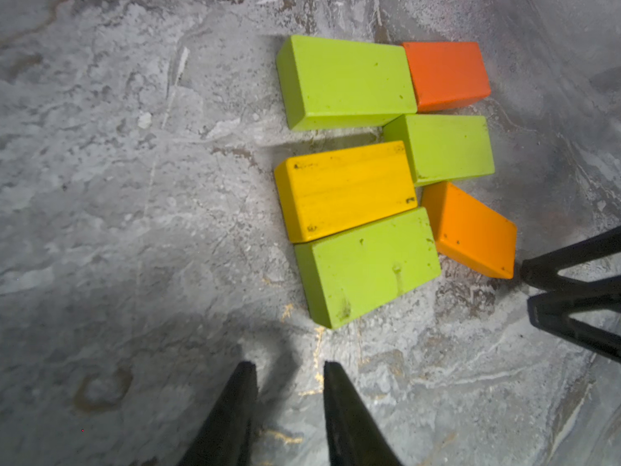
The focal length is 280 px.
Input: Give me the range from the camera to point (42, 441). In centimetres, please.
Output: about 7.0 cm
Input: Identify the one closer to the camera: point (576, 400) or point (588, 17).
Output: point (576, 400)
Input: For the log: distance between point (378, 386) and point (395, 152)? In centimetres, please.
Output: about 9.2 cm
Input: What's the depth of point (254, 393) in this frame? In centimetres, please.
Output: about 9.2 cm
Input: Work out how far point (378, 386) is from the camera's viewpoint. In centimetres, please.
Output: about 12.3 cm
